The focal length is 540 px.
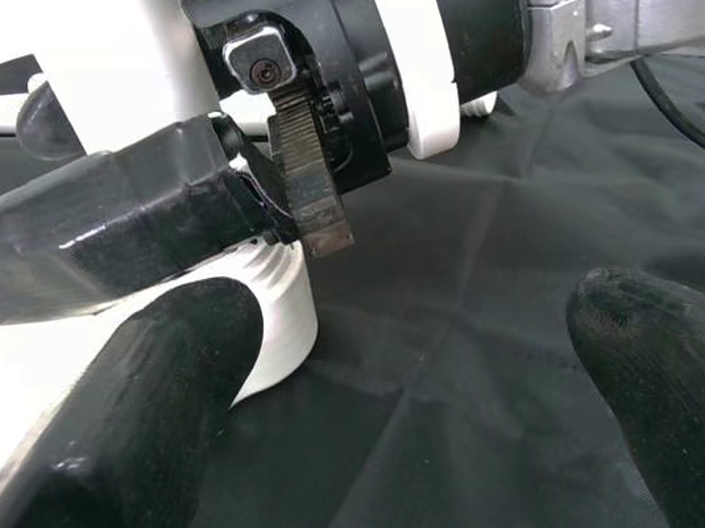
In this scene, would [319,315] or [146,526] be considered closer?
[146,526]

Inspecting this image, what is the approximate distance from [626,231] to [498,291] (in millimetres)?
74

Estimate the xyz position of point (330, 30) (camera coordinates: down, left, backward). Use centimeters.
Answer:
(-4.1, 0.4, -9.5)

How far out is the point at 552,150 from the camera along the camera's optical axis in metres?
0.300

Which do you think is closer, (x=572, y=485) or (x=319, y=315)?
(x=572, y=485)

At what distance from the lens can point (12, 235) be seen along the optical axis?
8.1 centimetres

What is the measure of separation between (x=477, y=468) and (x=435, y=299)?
76 mm

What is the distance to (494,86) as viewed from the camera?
0.111 m

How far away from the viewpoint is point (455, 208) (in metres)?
0.269

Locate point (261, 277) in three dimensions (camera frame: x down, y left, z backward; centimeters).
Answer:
(0.4, 2.7, -16.3)

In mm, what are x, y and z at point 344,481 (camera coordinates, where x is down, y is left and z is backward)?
(67, 2, -166)

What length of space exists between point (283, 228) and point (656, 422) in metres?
0.063

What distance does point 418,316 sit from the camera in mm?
215

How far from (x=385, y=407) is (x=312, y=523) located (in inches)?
1.73

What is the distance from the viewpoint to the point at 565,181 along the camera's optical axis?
278 mm

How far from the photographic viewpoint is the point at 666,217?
0.245 meters

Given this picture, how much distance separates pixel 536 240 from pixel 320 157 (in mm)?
173

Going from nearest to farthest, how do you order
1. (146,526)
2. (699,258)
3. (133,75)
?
(146,526), (133,75), (699,258)

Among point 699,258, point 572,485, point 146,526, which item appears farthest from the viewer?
point 699,258

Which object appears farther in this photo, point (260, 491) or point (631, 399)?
point (260, 491)

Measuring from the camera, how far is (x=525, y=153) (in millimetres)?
301

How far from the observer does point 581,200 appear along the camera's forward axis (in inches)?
10.37

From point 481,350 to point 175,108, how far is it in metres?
0.138
